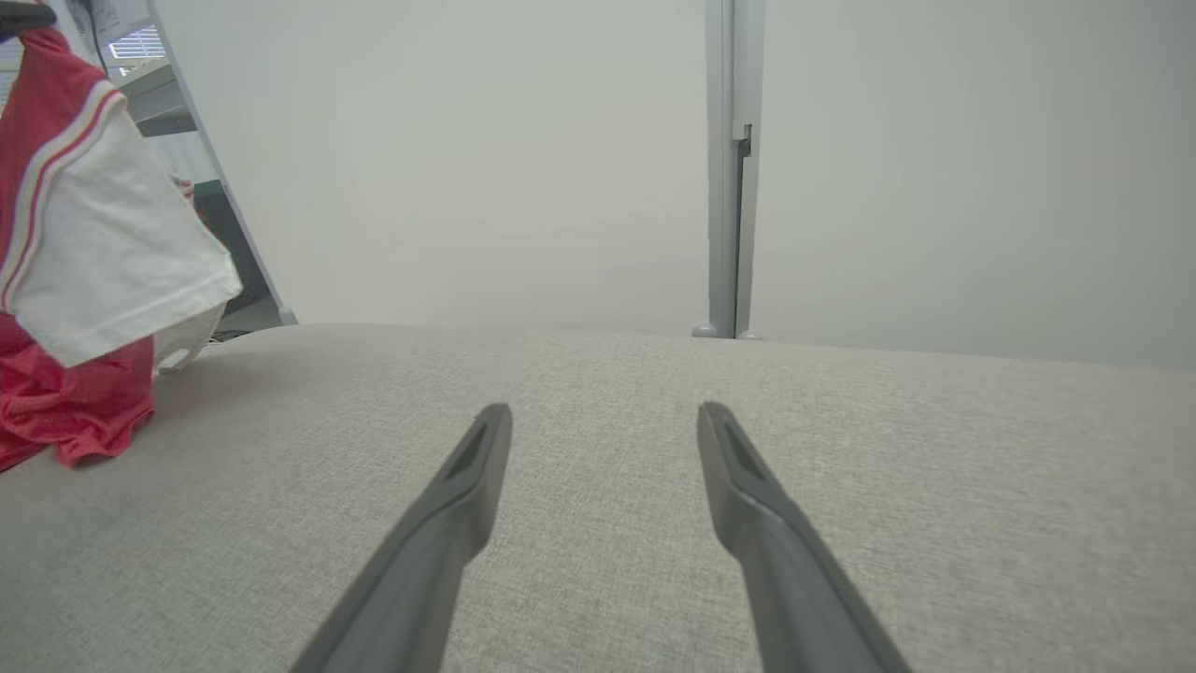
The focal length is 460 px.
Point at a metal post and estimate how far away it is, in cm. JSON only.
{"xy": [726, 167], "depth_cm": 58.6}
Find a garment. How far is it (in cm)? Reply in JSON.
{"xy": [94, 233], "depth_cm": 26.3}
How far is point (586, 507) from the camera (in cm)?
20.9
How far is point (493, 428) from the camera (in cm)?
9.5
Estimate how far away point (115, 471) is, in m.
0.29
